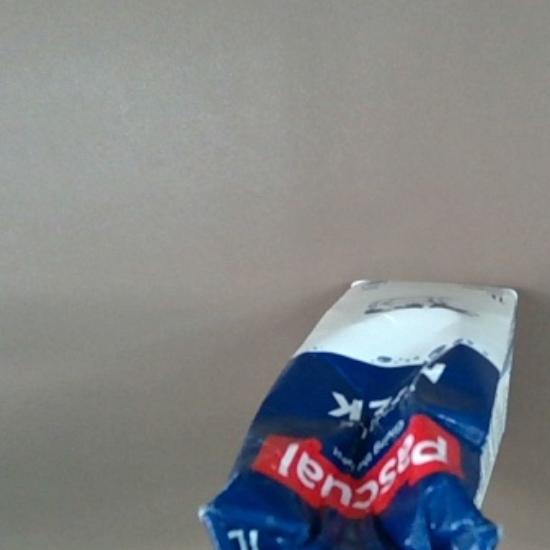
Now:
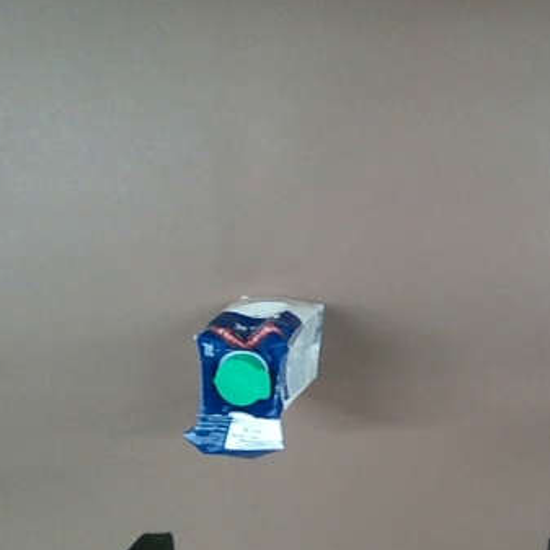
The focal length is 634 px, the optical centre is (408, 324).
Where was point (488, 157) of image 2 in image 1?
out of view
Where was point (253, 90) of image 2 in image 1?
out of view
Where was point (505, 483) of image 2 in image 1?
out of view
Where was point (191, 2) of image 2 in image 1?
out of view
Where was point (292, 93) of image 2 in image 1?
out of view
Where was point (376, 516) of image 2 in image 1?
out of view
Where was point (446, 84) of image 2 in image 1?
out of view
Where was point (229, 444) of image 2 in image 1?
out of view
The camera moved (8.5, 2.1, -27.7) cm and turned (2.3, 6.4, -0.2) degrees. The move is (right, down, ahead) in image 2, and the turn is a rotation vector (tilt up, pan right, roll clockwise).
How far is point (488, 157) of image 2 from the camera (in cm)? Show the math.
In image 1: out of view, so can't triangulate
Estimated depth ≈ 56.2 cm
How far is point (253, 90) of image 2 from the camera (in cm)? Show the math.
In image 1: out of view, so can't triangulate
Estimated depth ≈ 54.6 cm
